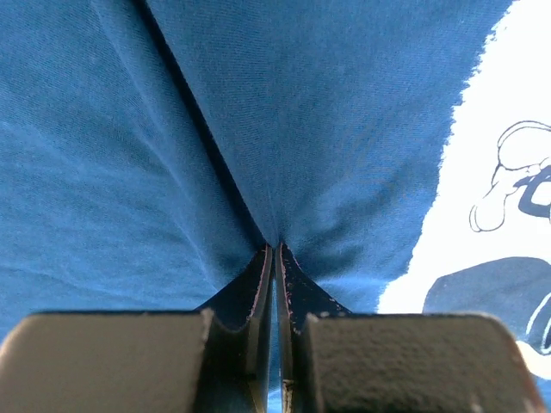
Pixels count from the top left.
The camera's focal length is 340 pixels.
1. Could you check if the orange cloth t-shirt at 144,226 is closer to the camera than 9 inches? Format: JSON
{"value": null}
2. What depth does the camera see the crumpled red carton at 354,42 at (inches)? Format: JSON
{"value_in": null}
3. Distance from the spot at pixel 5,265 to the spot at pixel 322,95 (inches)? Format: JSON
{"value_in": 6.0}
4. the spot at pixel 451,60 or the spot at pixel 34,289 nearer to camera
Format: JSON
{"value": "spot at pixel 451,60"}
